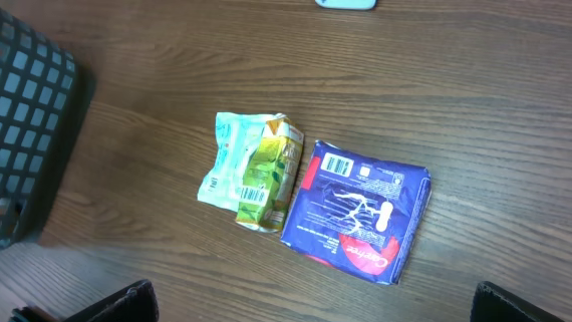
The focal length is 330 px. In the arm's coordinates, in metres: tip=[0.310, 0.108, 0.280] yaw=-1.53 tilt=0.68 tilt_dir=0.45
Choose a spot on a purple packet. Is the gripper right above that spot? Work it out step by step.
Purple packet: pixel (362, 195)
Going straight down, the gripper lands at: (387, 258)
Offset right in the image ≈ -0.023 m
Offset up in the image ≈ 0.061 m
Image right, in the arm's axes = (cos(yaw), sin(yaw)) = (cos(-1.53), sin(-1.53)) = (0.041, -0.999)
Image up, in the arm's axes = (-sin(yaw), cos(yaw)) = (0.999, 0.041)
Move = offset right * image right + offset up * image up = -0.023 * (0.041, -0.999) + 0.061 * (0.999, 0.041) = (0.060, 0.025) m
New position = tip + move = (0.310, 0.108) + (0.060, 0.025) = (0.370, 0.133) m
Distance to move = sqrt(0.060^2 + 0.025^2) = 0.065 m
Lined up (within 0.02 m)? 0.065 >= 0.02, so no
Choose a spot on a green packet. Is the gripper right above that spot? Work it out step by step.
Green packet: pixel (271, 169)
Going straight down, the gripper lands at: (387, 258)
Offset right in the image ≈ -0.128 m
Offset up in the image ≈ 0.097 m
Image right, in the arm's axes = (cos(yaw), sin(yaw)) = (cos(-1.53), sin(-1.53)) = (0.041, -0.999)
Image up, in the arm's axes = (-sin(yaw), cos(yaw)) = (0.999, 0.041)
Move = offset right * image right + offset up * image up = -0.128 * (0.041, -0.999) + 0.097 * (0.999, 0.041) = (0.092, 0.132) m
New position = tip + move = (0.310, 0.108) + (0.092, 0.132) = (0.402, 0.240) m
Distance to move = sqrt(0.092^2 + 0.132^2) = 0.161 m
Lined up (within 0.02 m)? 0.161 >= 0.02, so no
